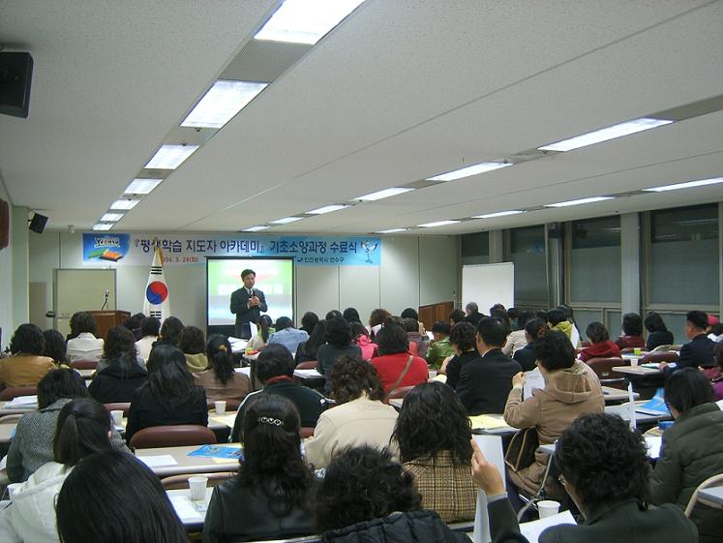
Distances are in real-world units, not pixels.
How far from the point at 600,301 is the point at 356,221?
4.46m

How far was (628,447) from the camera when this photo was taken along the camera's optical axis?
2104 mm

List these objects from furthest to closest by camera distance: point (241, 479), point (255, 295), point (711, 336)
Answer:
1. point (255, 295)
2. point (711, 336)
3. point (241, 479)

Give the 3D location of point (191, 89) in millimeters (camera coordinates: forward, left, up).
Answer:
(3979, 970, 1036)

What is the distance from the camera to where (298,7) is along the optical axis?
288 centimetres

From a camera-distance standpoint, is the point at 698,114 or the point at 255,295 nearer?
the point at 698,114

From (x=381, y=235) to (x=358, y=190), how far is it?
23.3ft

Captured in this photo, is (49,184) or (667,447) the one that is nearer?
(667,447)

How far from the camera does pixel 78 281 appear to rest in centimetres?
1319

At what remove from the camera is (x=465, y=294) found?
1470cm

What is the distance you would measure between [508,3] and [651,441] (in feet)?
8.66

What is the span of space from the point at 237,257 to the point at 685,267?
8199 mm

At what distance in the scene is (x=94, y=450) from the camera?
2.62 m

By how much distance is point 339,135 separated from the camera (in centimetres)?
526

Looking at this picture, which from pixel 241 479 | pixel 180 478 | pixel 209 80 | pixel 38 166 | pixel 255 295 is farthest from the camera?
pixel 255 295

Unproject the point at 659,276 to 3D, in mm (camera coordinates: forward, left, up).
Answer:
(11094, -4734, -77)

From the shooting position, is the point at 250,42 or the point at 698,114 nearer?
the point at 250,42

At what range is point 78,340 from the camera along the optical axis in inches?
286

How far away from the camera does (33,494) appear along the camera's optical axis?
239 centimetres

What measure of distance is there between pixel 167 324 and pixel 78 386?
386 cm

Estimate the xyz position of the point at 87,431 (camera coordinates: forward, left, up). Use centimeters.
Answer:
(262, 103, -60)

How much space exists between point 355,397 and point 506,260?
35.9ft

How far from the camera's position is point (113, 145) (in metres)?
5.52
